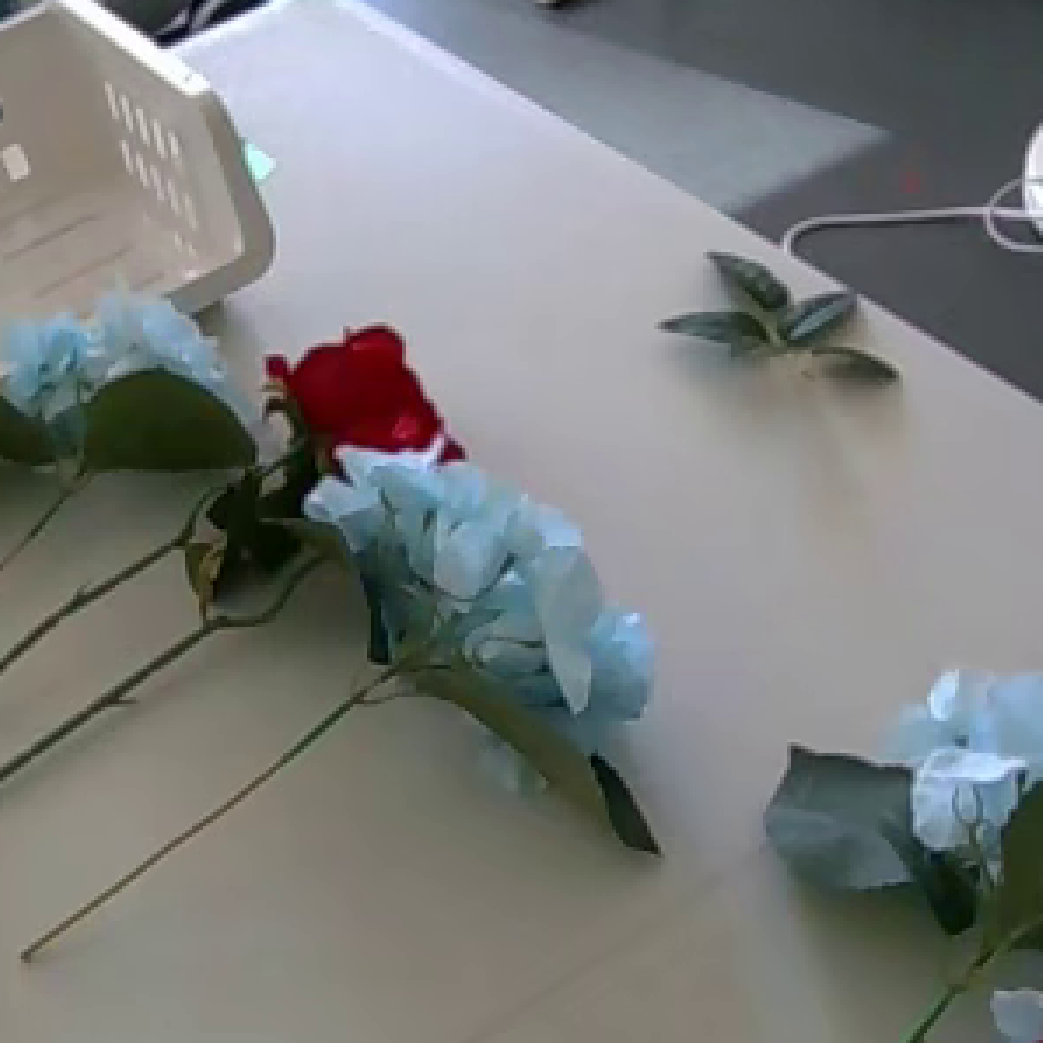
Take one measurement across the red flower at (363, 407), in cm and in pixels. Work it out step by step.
Real size ≈ 6.1 cm
Edges: (311, 436), (419, 378)
Size in the image = √((419 - 311)² + (436 - 378)²) = 123 px
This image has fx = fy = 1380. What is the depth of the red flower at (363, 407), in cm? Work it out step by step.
Distance = focal length · real size / size in the image = 1380 · 6.1 / 123 = 68.4 cm
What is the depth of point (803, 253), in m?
2.031
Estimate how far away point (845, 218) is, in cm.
206.6
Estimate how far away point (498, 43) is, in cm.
262.4
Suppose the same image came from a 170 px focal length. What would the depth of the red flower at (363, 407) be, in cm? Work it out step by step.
Distance = focal length · real size / size in the image = 170 · 6.1 / 123 = 8.4 cm
